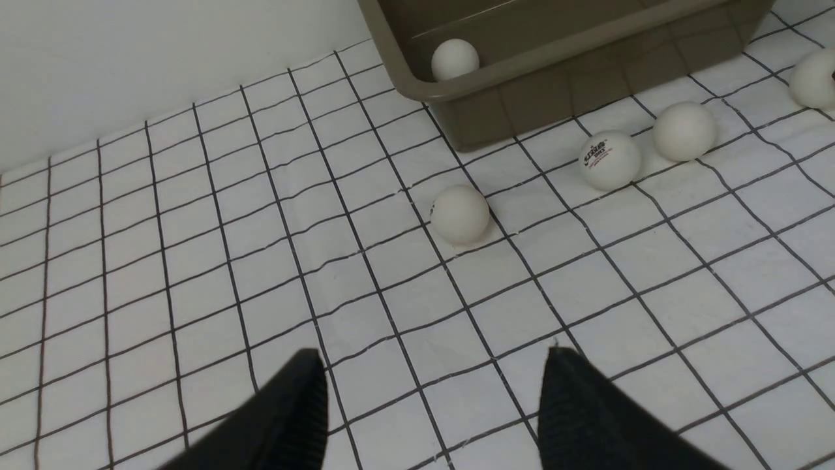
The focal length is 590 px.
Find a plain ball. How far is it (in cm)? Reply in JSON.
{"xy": [459, 217], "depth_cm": 38.4}
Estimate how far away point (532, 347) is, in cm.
35.4
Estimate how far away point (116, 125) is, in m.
0.550
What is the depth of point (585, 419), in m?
0.092
